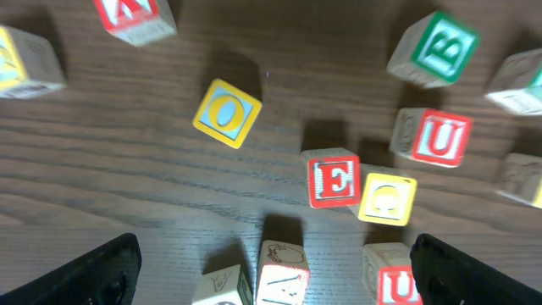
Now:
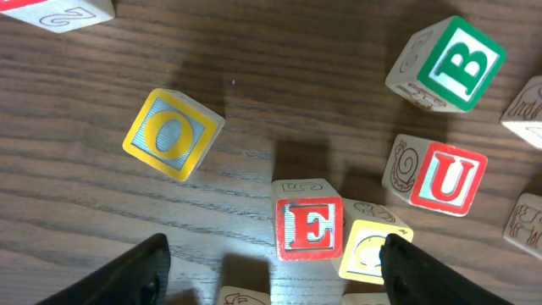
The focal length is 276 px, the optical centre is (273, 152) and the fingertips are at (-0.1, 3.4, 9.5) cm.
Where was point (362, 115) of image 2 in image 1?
[371, 95]
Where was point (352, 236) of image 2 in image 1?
[367, 186]
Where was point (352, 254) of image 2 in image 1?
[368, 201]
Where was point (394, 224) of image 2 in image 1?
[400, 176]
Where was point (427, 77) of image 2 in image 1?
[417, 59]
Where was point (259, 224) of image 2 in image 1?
[292, 187]
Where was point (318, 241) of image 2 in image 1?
[341, 191]
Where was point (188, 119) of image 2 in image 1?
[240, 100]
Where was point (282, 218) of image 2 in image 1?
[312, 174]
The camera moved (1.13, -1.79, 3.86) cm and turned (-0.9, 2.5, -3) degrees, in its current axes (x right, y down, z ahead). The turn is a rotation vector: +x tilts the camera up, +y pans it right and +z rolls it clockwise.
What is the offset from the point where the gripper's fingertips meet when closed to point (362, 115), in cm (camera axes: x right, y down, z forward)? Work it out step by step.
In image 1: (371, 95)
Lens distortion: small
With the camera's turn undone = (371, 95) rotated by (0.9, -2.5, 3) degrees = (361, 96)
Disparity in y = 96 - 115 = -19 px
Pixels from centre = 96 - 152 = -56 px
Depth = (focal length · move down - pixels from centre · move ahead) / disparity = (276 · (-1.79) - (-56) · 3.86) / (-19) = (-494.04 - (-216.16)) / (-19) = -277.88 / (-19) = 14.6 cm
Right of the camera = (x - centre x) · depth / focal length = (362 - 273) · 14.6 / 276 = 4.7 cm
Down from the camera = (y - centre y) · depth / focal length = (115 - 152) · 14.6 / 276 = -2.0 cm
Offset = (right, down, depth) - fingertips = (4.7, -2.0, 14.6) - (-0.1, 3.4, 9.5) = (4.8, -5.4, 5.1) cm
If I closed now, would that point be between the fingertips? no
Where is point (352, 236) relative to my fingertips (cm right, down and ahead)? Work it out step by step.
In image 1: (367, 186)
Lens distortion: small
With the camera's turn undone = (367, 186) rotated by (0.9, -2.5, 3) degrees = (352, 186)
Disparity in y = 186 - 236 = -50 px
Pixels from centre = 186 - 152 = 34 px
Depth = (focal length · move down - pixels from centre · move ahead) / disparity = (276 · (-1.79) - 34 · 3.86) / (-50) = (-494.04 - 131.24) / (-50) = -625.28 / (-50) = 12.5 cm
Right of the camera = (x - centre x) · depth / focal length = (352 - 273) · 12.5 / 276 = 3.6 cm
Down from the camera = (y - centre y) · depth / focal length = (236 - 152) · 12.5 / 276 = 3.8 cm
Offset = (right, down, depth) - fingertips = (3.6, 3.8, 12.5) - (-0.1, 3.4, 9.5) = (3.7, 0.4, 3.0) cm
If I closed now, would that point be between the fingertips? no
